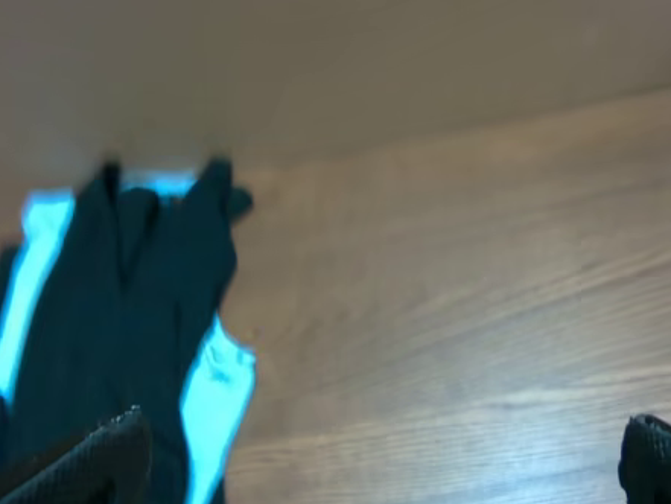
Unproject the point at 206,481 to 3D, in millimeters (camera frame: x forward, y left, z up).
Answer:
(437, 111, -199)

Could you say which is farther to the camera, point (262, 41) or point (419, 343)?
point (262, 41)

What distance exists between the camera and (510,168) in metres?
0.600

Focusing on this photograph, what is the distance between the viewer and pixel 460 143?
2.104 ft

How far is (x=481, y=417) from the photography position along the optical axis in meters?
0.429

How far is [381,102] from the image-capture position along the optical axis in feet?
2.002

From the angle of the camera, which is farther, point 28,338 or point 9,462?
point 28,338

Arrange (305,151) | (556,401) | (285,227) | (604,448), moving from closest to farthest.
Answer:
(604,448) → (556,401) → (285,227) → (305,151)

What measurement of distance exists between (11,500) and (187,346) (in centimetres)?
47.4

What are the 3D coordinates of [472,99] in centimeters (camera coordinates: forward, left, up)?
(61.7, -17.5, 19.4)

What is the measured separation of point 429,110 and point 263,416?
0.415 m

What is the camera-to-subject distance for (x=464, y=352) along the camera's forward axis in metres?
0.469

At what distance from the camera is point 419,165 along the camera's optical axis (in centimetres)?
63.3

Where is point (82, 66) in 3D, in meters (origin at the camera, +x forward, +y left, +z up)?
(0.542, 0.259, 0.192)

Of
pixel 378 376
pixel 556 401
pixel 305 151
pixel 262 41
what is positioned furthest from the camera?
pixel 305 151

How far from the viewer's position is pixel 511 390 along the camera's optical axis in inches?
17.23

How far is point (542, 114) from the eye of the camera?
2.115 ft

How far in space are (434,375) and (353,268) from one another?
15.5 cm

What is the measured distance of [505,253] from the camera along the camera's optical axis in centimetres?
52.6

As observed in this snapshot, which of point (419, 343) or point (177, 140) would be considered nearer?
point (419, 343)

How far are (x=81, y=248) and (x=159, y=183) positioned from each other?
0.128 m

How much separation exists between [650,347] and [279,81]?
47.9 cm

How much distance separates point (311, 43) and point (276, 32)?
38 mm
